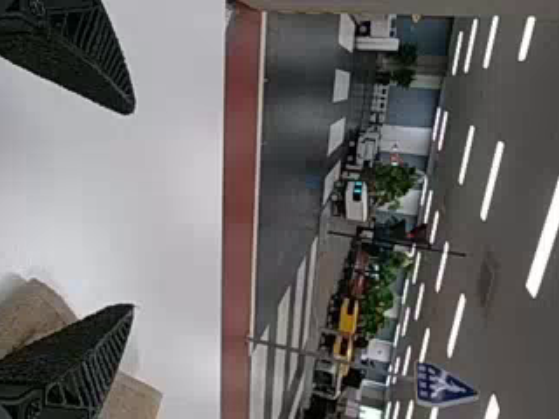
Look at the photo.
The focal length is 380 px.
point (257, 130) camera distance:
3.23 m.
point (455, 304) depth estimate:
7.17 m.
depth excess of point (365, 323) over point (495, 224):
4.87 m.
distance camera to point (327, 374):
8.16 m.
